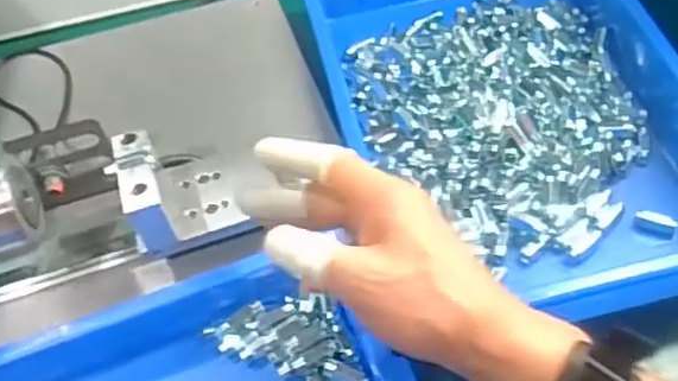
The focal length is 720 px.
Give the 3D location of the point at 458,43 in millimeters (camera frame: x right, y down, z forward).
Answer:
(98, -118, 577)

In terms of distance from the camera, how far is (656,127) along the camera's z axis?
51.6 centimetres

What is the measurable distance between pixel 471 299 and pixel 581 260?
0.183 metres

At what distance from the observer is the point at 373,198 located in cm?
34.4

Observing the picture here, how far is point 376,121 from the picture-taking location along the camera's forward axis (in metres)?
0.536

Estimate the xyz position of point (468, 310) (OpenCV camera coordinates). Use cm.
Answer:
(5.8, 5.3, 31.5)

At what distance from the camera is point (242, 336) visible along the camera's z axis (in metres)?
0.453

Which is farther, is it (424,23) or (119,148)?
(424,23)

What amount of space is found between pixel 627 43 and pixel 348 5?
0.238 metres

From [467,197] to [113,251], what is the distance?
9.19 inches

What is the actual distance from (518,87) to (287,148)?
0.209 m

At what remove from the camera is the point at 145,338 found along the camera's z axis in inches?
18.52

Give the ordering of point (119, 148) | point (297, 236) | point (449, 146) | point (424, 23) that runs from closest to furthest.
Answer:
point (297, 236)
point (119, 148)
point (449, 146)
point (424, 23)

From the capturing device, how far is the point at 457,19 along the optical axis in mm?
613

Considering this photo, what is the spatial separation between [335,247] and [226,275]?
12.4 centimetres

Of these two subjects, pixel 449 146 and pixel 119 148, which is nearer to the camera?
pixel 119 148

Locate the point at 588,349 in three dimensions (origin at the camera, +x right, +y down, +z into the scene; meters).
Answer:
(0.112, 0.071, 0.312)

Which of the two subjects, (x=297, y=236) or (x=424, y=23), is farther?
(x=424, y=23)

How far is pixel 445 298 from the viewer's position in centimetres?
31.7

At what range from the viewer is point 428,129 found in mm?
503

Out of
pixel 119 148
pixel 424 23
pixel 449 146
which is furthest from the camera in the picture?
pixel 424 23

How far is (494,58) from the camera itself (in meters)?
0.557

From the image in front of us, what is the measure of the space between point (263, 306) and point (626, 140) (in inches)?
11.10
